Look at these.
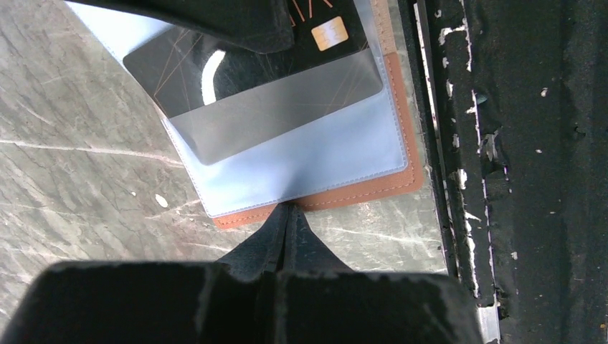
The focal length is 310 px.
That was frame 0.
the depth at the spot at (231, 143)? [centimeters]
13.9 cm or so.
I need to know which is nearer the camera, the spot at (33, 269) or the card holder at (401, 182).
The card holder at (401, 182) is closer to the camera.
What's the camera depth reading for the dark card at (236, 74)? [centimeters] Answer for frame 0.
Somewhere near 12.3 cm.
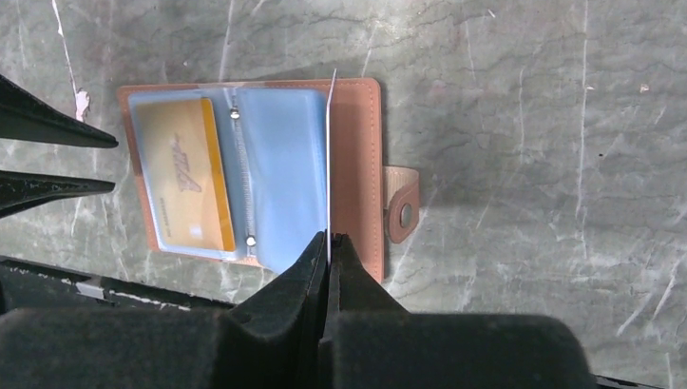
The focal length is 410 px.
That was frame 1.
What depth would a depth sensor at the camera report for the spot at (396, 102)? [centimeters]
That's 18.7 cm.
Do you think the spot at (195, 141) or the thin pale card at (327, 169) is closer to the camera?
The thin pale card at (327, 169), it seems.
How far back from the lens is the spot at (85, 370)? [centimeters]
It's about 3.1 cm away.
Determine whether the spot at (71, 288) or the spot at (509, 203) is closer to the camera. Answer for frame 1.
The spot at (509, 203) is closer.
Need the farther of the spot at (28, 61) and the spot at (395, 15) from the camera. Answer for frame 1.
The spot at (28, 61) is the farther one.
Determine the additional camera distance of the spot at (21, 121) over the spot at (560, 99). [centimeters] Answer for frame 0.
3.7 cm more distance.
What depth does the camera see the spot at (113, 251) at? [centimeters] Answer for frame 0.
Around 18.4 cm.
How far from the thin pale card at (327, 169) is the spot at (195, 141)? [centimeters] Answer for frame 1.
7.9 cm or so.
